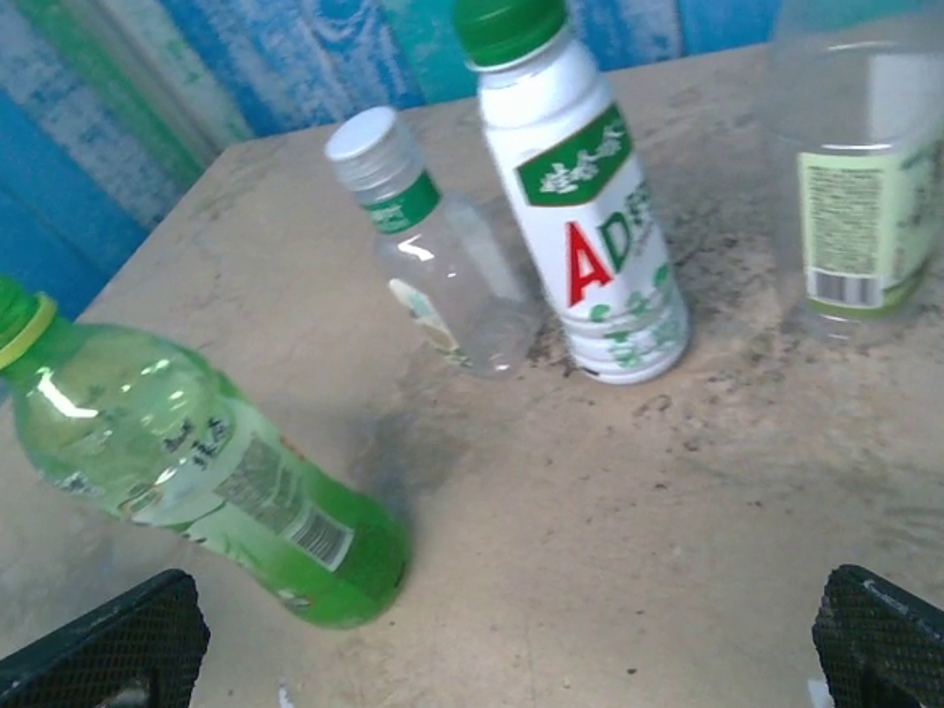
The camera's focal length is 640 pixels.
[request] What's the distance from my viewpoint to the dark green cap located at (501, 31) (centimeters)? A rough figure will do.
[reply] 22 cm.
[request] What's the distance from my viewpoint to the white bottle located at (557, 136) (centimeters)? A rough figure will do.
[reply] 24 cm.
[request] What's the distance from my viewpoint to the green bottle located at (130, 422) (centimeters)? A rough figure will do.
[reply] 21 cm.
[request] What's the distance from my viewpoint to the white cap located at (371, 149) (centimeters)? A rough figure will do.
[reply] 29 cm.
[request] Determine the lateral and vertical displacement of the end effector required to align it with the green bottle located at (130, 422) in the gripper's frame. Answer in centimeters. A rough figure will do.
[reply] 13 cm left; 4 cm down.
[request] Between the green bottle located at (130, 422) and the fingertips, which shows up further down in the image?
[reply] The fingertips.
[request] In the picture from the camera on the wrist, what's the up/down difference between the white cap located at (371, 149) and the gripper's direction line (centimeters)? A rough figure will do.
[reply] 3 cm up.
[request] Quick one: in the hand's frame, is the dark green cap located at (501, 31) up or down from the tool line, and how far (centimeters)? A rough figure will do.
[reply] 8 cm up.
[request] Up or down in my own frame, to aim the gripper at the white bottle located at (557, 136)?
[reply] Up.
